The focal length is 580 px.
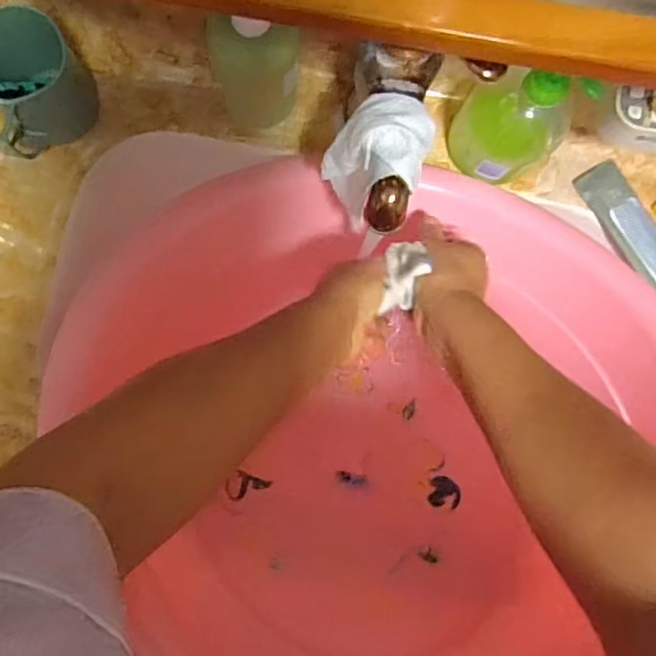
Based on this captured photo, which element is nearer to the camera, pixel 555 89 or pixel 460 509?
pixel 555 89

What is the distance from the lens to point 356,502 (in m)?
0.547

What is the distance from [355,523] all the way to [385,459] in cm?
6.4

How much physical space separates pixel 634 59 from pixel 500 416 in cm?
20.9

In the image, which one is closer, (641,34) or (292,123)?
(641,34)

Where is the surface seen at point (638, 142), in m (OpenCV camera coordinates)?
(0.231, -0.142, 0.448)

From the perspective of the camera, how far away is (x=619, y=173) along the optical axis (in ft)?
1.887

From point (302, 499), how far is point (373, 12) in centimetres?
41.1

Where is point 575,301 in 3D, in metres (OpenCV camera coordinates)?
(0.207, -0.025, 0.513)

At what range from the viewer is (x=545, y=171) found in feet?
1.885

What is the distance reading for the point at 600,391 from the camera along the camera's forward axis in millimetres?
505

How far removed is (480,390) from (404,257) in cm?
12.7

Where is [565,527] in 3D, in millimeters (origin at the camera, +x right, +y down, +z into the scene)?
(120, 101, 320)

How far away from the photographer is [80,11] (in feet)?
1.647

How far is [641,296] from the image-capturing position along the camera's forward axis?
48.3cm

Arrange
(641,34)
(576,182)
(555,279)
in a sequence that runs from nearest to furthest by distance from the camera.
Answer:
1. (641,34)
2. (555,279)
3. (576,182)

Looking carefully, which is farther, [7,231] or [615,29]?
[7,231]

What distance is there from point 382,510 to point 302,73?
1.404 feet

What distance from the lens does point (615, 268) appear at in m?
0.501

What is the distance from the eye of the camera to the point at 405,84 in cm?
41.3

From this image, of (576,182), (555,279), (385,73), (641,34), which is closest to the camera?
(641,34)

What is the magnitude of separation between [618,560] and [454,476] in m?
0.273

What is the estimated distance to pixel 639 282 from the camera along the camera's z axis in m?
0.487
